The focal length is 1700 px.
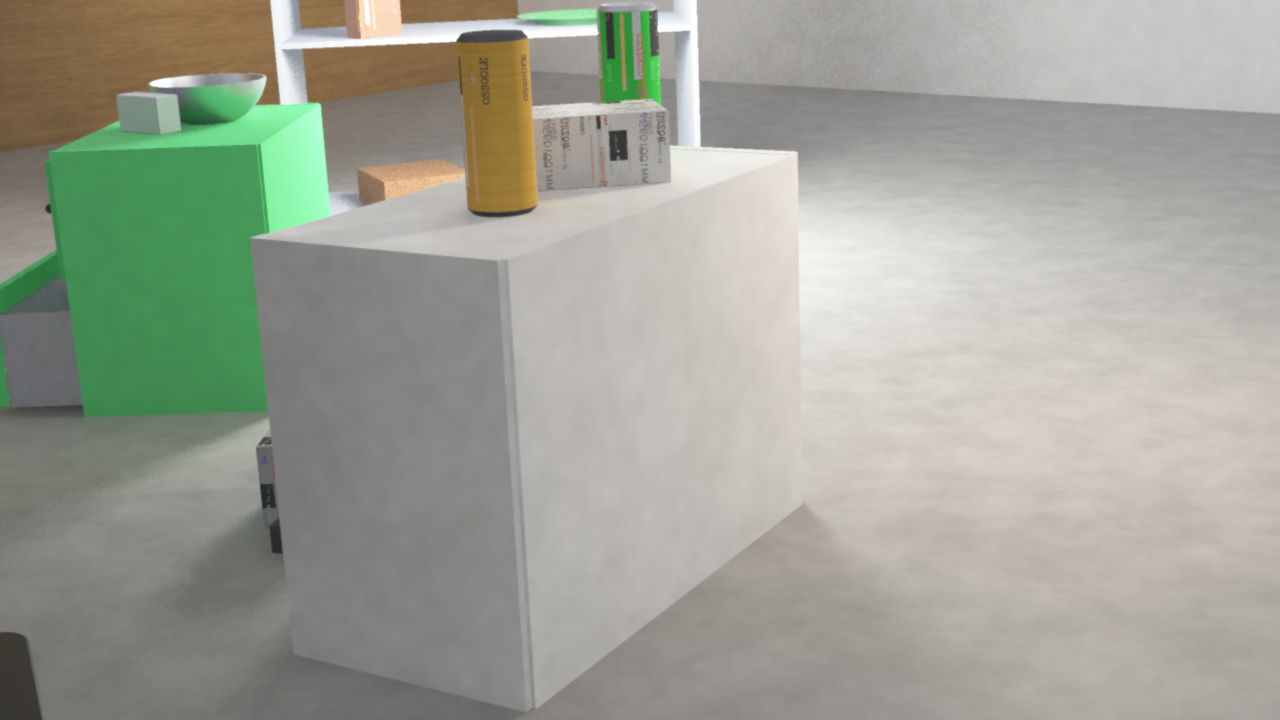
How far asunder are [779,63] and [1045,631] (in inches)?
138.42

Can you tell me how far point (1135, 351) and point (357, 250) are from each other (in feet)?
3.805

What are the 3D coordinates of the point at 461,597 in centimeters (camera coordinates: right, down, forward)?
(-12.7, 16.9, 121.1)

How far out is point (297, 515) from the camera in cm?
127.4

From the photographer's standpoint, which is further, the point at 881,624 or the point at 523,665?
the point at 881,624

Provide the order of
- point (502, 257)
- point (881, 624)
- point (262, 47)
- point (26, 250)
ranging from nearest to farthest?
point (502, 257), point (881, 624), point (26, 250), point (262, 47)

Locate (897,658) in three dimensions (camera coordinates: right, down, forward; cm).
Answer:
(19.2, 22.3, 126.7)

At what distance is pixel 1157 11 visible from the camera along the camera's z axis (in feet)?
12.917

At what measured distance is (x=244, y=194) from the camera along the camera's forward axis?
1866 millimetres

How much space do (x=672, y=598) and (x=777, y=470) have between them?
0.663 ft

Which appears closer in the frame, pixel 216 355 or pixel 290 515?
pixel 290 515

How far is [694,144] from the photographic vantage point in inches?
117.79

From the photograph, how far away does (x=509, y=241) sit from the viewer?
3.867ft

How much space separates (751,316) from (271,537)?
18.54 inches

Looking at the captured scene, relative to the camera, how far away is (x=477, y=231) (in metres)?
1.217

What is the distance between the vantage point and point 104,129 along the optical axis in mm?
2024

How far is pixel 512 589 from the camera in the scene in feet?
3.889
